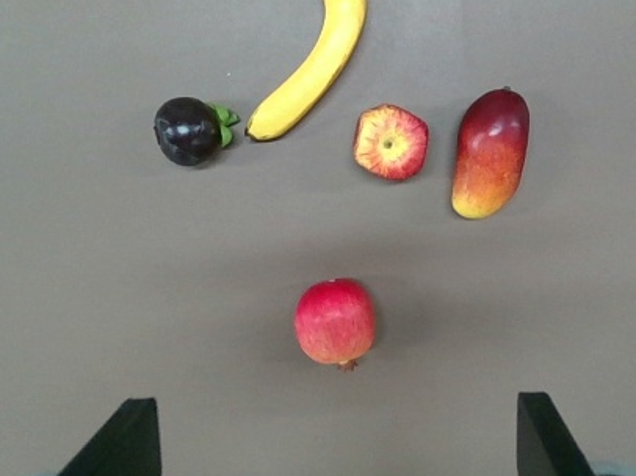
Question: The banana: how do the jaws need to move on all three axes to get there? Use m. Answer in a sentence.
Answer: To land the fingertips on the banana, translate the gripper 0.075m left, 0.094m up and 0.398m forward.

